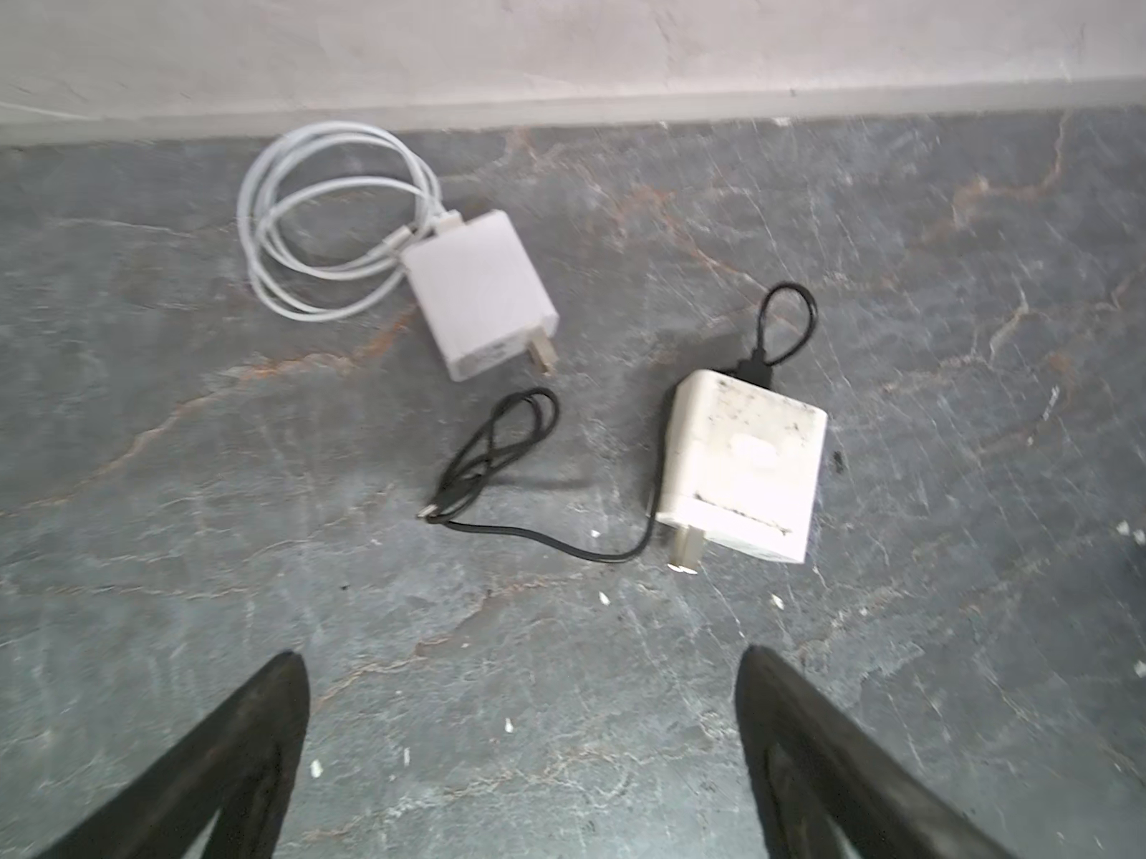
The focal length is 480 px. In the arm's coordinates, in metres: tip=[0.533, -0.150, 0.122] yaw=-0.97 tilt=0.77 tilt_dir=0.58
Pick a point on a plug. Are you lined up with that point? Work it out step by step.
Plug: at (473, 275)
Where the gripper would land if lowered straight down: (514, 623)
Error right in the picture ≈ -0.016 m
Error up in the picture ≈ 0.129 m
Picture right, in the arm's axes = (cos(yaw), sin(yaw)) = (cos(-0.97), sin(-0.97)) = (0.565, -0.825)
Picture up, in the arm's axes = (-sin(yaw), cos(yaw)) = (0.825, 0.565)
Move = error right * picture right + error up * picture up = -0.016 * (0.565, -0.825) + 0.129 * (0.825, 0.565) = (0.097, 0.086) m
New position = tip + move = (0.533, -0.150) + (0.097, 0.086) = (0.630, -0.064) m
Distance to move = sqrt(0.097^2 + 0.086^2) = 0.130 m
Lined up (within 0.02 m)? 0.130 >= 0.02, so no
